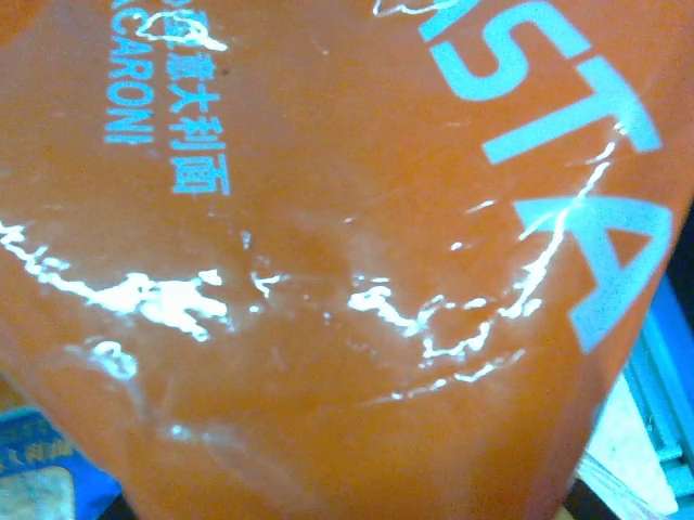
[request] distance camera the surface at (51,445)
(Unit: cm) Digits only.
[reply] 32.6
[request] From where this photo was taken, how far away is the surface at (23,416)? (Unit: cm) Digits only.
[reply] 33.2
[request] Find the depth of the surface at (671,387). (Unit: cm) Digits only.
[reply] 37.8
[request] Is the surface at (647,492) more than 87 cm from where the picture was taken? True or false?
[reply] false
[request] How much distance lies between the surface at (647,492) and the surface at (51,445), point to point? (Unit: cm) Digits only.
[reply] 48.3
